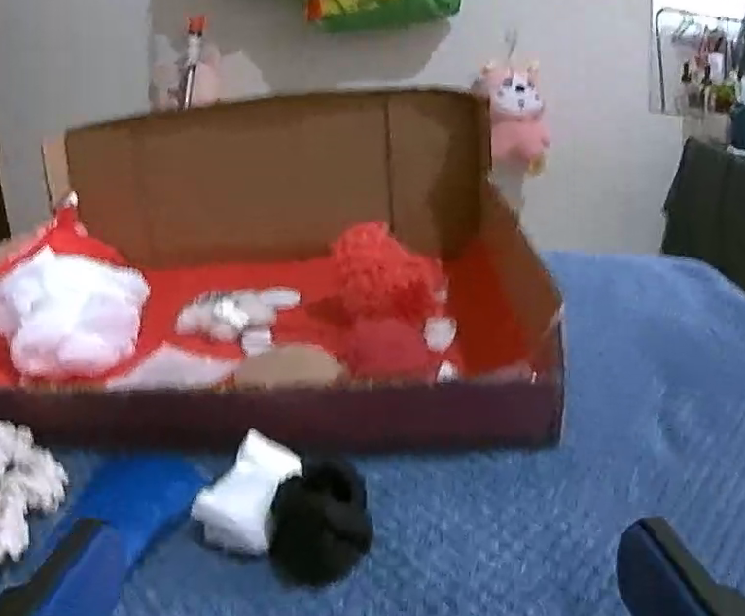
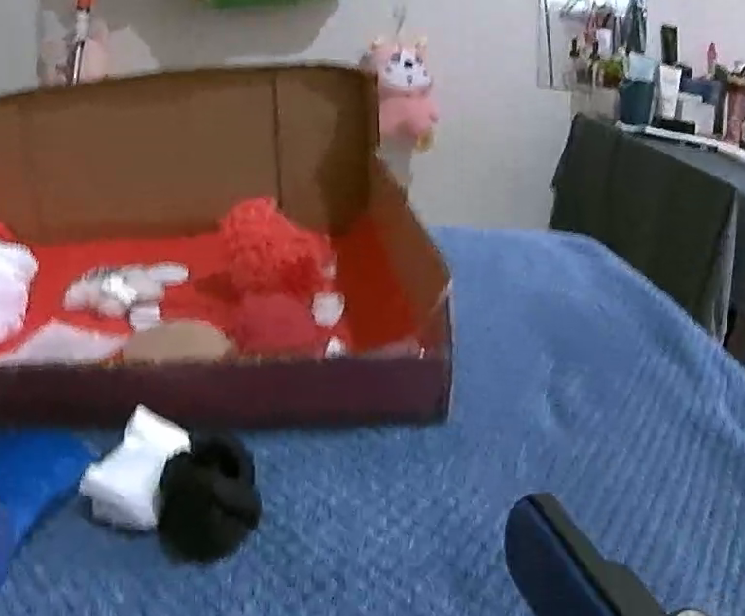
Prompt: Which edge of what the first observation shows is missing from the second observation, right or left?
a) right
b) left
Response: b

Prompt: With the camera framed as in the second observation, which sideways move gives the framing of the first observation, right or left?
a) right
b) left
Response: b

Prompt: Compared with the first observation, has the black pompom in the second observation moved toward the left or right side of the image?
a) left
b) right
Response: a

